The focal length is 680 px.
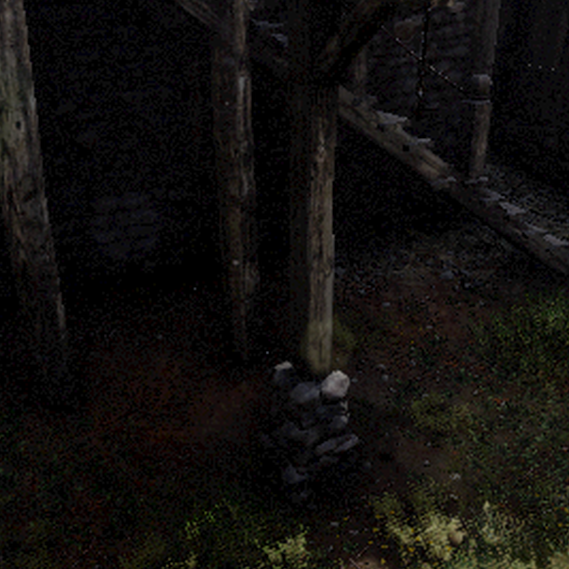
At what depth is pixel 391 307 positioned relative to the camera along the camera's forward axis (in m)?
10.1

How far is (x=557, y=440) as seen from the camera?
25.0 ft

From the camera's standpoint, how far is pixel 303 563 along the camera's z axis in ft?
19.4

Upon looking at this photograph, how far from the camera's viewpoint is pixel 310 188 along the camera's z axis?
5.54 metres

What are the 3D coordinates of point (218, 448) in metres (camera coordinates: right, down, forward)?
(-0.74, 1.79, 7.35)

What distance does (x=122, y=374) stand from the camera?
846 centimetres

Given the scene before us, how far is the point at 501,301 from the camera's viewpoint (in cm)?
1047

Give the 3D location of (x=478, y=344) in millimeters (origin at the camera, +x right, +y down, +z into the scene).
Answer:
(2599, 825, 9476)

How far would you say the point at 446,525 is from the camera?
6453 millimetres

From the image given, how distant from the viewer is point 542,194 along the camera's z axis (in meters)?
13.5

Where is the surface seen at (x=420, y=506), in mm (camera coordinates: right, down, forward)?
(1277, 2128, 6594)

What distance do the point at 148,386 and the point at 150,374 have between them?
0.84 ft

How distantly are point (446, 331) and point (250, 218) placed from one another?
3471mm

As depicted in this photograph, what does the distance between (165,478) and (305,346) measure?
6.98 feet

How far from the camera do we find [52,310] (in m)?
7.32
